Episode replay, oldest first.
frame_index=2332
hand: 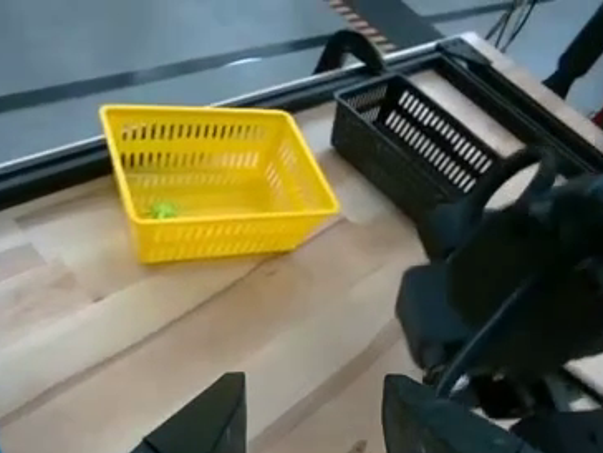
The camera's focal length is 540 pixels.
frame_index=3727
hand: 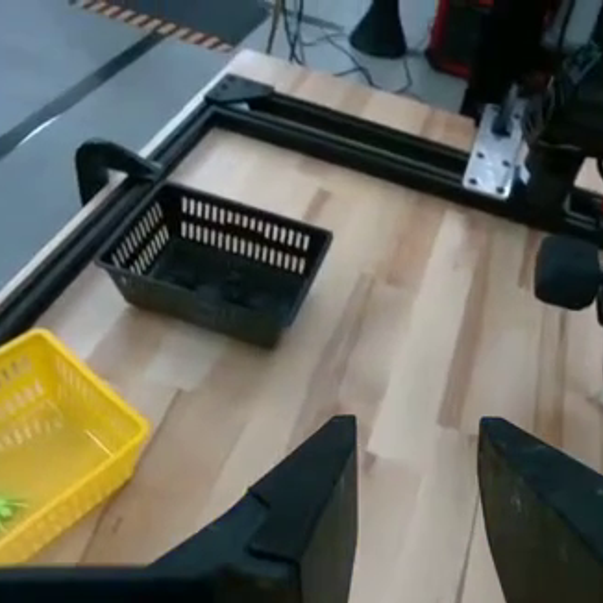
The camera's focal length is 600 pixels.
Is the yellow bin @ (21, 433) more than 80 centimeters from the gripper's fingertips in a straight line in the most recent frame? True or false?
False.

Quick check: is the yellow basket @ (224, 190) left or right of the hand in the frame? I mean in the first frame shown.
left

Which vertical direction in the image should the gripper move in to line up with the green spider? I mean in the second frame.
down

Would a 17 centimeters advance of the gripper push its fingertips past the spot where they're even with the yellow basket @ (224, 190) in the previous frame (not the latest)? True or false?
False.

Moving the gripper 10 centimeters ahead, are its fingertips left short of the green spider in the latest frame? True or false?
True.

